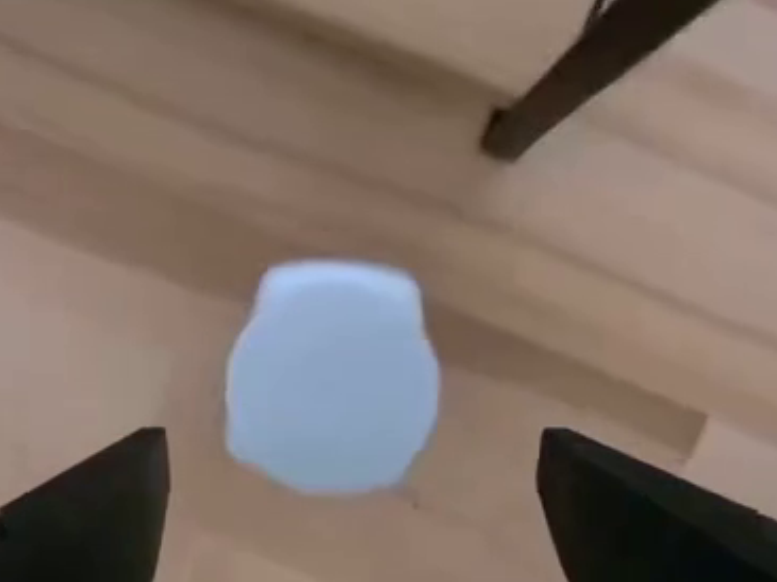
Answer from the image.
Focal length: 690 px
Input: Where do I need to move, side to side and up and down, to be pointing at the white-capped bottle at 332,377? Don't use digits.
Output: four millimetres left and four millimetres up
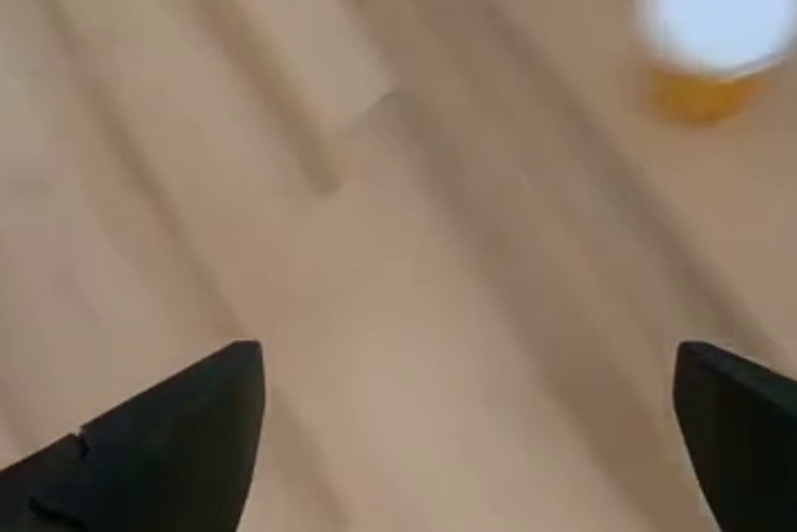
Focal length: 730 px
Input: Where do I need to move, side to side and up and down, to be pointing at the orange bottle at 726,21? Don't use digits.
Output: eighty-six millimetres right and forty-three millimetres up
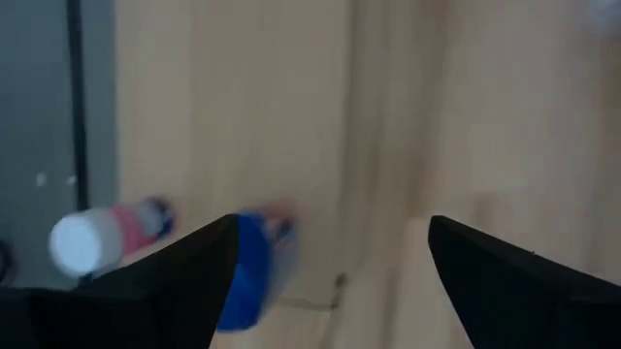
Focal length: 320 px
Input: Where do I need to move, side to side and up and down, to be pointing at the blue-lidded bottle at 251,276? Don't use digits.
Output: forty-one millimetres left and forty-five millimetres down
